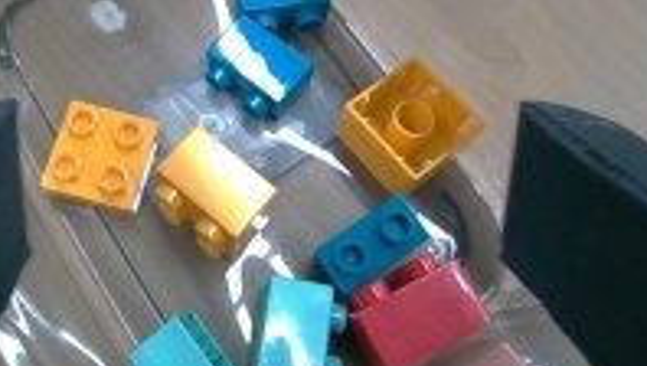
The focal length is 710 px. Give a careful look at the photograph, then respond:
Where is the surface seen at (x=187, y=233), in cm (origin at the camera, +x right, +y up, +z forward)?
(-4.5, -1.7, 23.4)

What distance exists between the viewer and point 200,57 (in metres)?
0.253

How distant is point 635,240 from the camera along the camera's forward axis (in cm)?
7.8

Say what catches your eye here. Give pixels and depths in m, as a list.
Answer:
- red brick (419, 308): 0.202 m
- flat orange four-stud brick (99, 155): 0.224 m
- dark blue brick (374, 246): 0.215 m
- yellow-orange brick (410, 119): 0.238 m

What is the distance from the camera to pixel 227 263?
0.233 m

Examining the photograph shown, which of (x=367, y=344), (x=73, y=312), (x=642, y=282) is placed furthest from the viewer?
(x=73, y=312)

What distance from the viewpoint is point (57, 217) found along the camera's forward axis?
0.762 feet

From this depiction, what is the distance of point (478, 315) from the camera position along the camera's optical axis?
203 millimetres

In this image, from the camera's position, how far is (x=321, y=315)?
213mm

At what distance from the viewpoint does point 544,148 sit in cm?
9.2

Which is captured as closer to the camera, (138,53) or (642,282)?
(642,282)

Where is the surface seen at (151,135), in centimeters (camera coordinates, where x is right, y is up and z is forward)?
(-5.7, 1.5, 22.8)

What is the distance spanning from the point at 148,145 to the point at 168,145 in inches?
0.56

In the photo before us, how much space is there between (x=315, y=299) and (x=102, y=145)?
0.273 feet

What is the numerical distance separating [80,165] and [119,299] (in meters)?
0.045

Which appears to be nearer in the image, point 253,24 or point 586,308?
point 586,308

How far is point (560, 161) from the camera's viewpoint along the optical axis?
89mm

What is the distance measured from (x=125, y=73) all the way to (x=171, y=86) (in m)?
0.018
